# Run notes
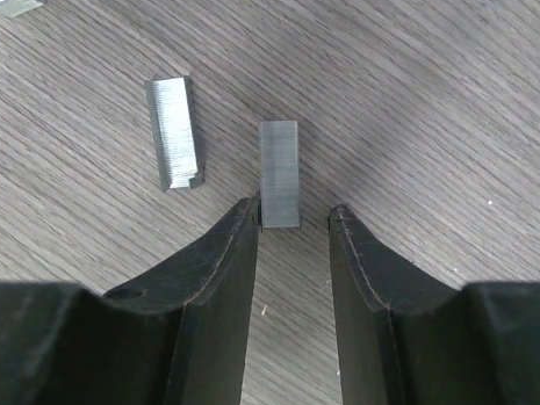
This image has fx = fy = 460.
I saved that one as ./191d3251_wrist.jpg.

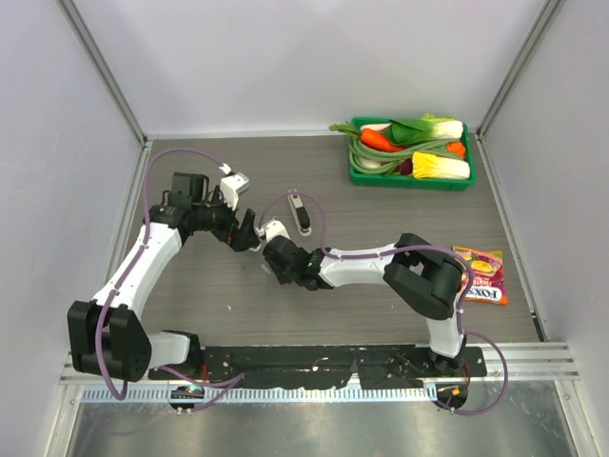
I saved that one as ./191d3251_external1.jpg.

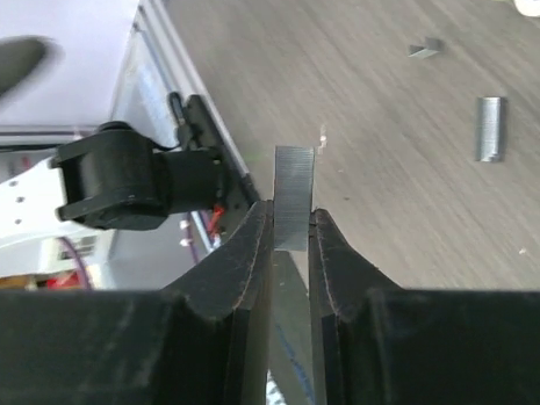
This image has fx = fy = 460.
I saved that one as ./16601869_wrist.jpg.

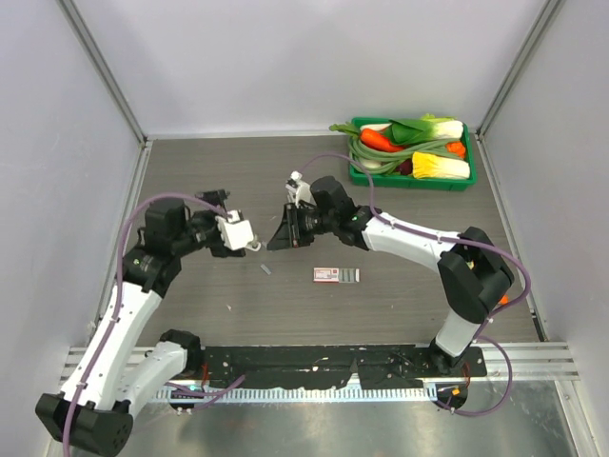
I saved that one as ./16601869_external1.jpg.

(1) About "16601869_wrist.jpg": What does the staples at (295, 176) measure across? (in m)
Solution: about 0.012 m
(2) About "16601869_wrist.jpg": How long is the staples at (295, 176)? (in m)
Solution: about 0.034 m
